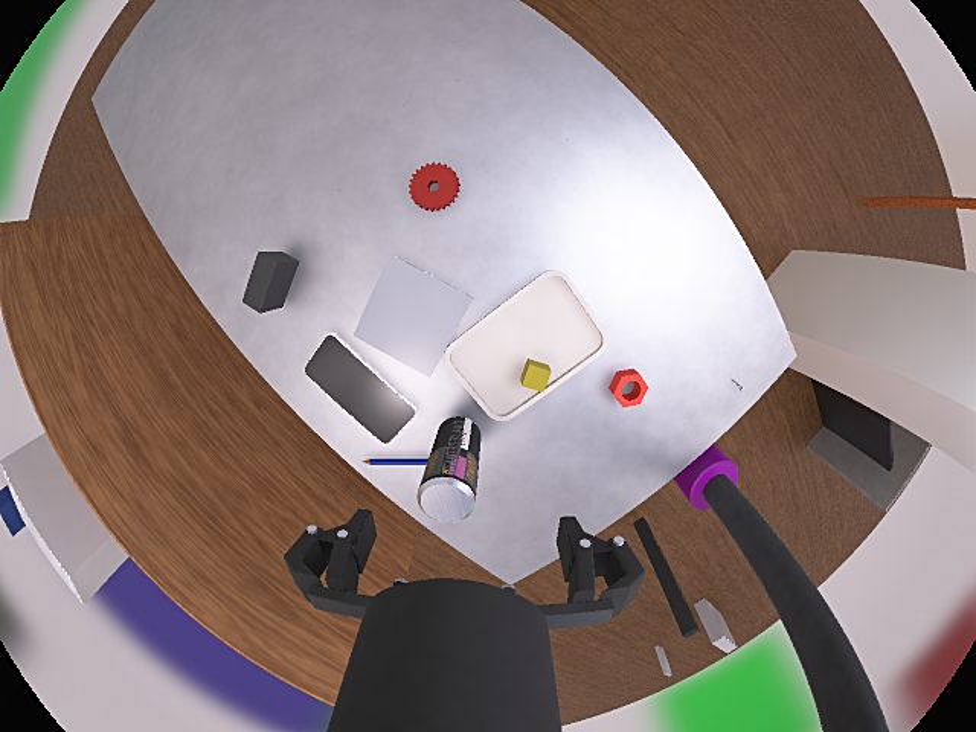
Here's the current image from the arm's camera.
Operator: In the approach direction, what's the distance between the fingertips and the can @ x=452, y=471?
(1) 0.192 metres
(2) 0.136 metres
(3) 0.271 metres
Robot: 2
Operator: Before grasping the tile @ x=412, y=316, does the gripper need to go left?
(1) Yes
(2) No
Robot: 1
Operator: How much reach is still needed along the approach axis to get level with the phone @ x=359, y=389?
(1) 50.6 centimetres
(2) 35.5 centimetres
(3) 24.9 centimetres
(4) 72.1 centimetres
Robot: 3
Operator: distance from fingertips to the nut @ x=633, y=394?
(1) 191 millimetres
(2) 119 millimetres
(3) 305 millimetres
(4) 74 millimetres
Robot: 3
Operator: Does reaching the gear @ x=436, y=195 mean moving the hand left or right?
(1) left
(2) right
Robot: 1
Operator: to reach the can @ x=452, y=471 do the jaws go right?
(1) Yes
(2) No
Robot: 2
